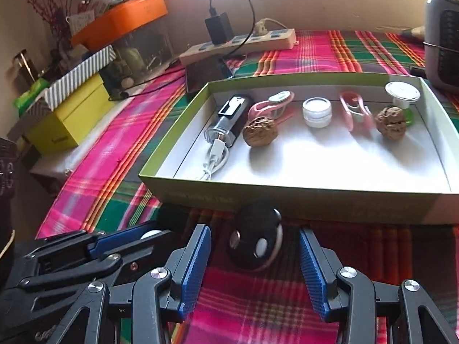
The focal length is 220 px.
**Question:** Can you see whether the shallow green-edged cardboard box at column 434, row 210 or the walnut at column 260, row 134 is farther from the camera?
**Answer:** The walnut, by depth.

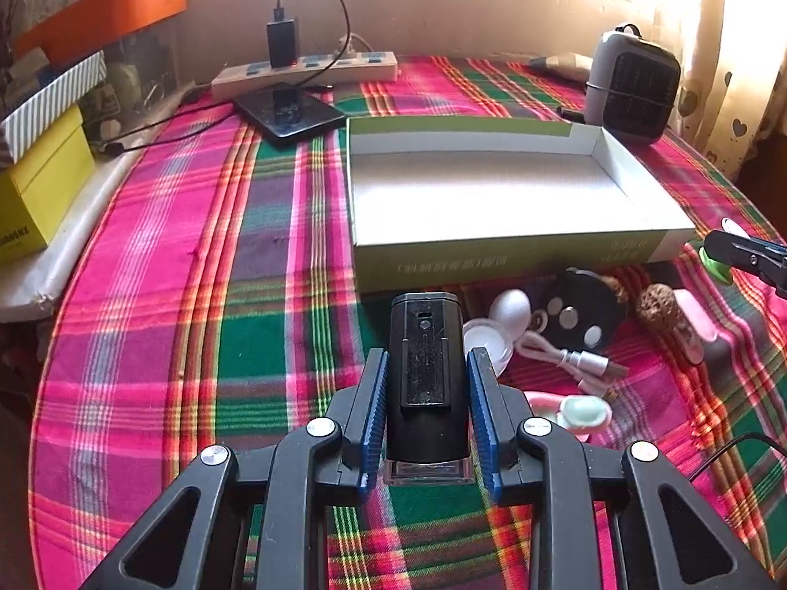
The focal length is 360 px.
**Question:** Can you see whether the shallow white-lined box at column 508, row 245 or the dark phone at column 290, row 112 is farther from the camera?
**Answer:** The dark phone, by depth.

